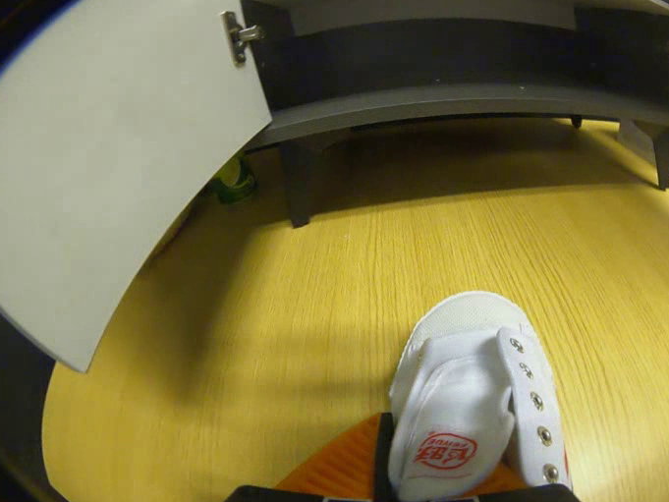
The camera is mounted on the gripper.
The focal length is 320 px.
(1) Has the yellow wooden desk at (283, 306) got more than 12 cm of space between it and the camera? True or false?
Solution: True
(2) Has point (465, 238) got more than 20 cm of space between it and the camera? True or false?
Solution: True
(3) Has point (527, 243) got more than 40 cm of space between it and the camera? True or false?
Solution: False
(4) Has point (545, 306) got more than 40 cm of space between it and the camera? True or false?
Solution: False
